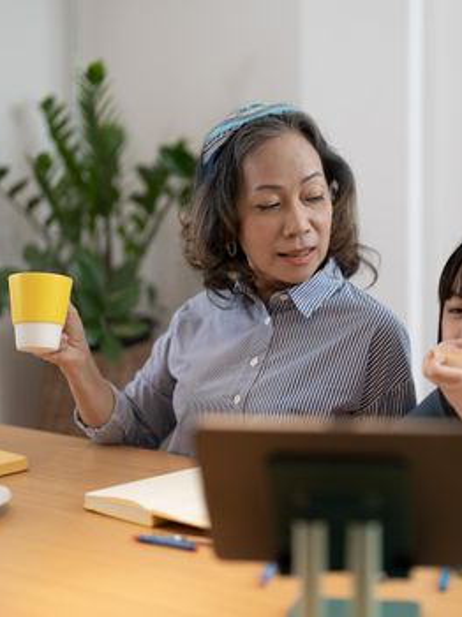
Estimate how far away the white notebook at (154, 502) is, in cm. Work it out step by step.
Opposite edges: (83, 507), (201, 484)
Actual size across the line of sight: about 17.3 cm
Apparent size = sqrt((201 - 83)^2 + (507 - 484)^2) = 120 px
Focal length: about 1060 px
Distance from the camera = focal length * actual size / apparent size = 1060 * 17.3 / 120 = 152.8 cm
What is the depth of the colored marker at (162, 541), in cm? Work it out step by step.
Opposite edges: (135, 536), (198, 546)
Actual size across the line of sight: about 8.3 cm
Apparent size = sqrt((198 - 135)^2 + (546 - 536)^2) = 64 px
Distance from the camera = focal length * actual size / apparent size = 1060 * 8.3 / 64 = 137.5 cm
